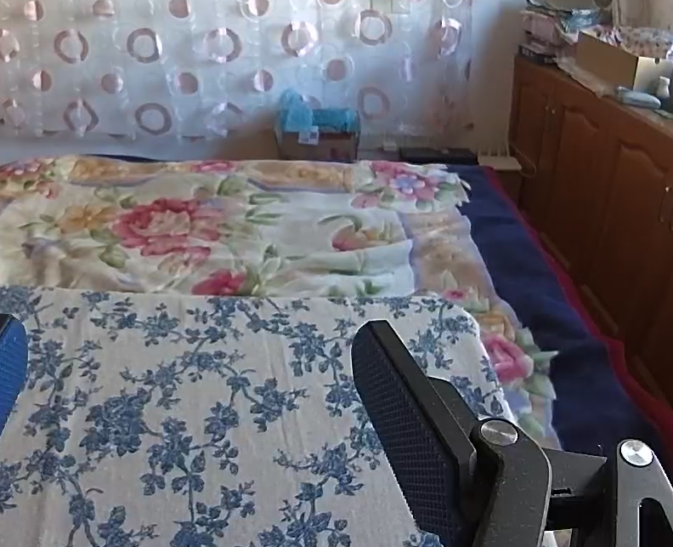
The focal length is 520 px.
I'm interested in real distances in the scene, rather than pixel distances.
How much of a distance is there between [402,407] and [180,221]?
118.0 centimetres

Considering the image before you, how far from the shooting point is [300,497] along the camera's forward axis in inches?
12.65

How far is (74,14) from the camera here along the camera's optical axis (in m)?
1.727

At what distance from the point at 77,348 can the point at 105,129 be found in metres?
1.887

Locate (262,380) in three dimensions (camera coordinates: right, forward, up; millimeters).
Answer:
(-56, 409, -85)

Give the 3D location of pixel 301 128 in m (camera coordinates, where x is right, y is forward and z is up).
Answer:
(-0.126, 1.951, 0.548)

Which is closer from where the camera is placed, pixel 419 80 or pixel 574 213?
pixel 574 213

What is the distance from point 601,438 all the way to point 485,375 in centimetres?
42.0

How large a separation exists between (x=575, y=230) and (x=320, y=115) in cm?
108.0

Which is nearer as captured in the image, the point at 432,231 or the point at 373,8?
the point at 432,231

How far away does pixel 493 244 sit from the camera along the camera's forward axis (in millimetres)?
1155

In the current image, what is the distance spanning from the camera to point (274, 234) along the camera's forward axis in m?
1.178

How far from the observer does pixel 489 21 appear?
6.428 ft

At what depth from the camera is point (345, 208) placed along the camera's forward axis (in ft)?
4.231

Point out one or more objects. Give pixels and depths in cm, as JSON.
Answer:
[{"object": "board", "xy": [204, 429], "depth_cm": 36.0}]

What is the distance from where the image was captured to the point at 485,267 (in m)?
1.079

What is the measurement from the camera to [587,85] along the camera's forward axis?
1.558 metres
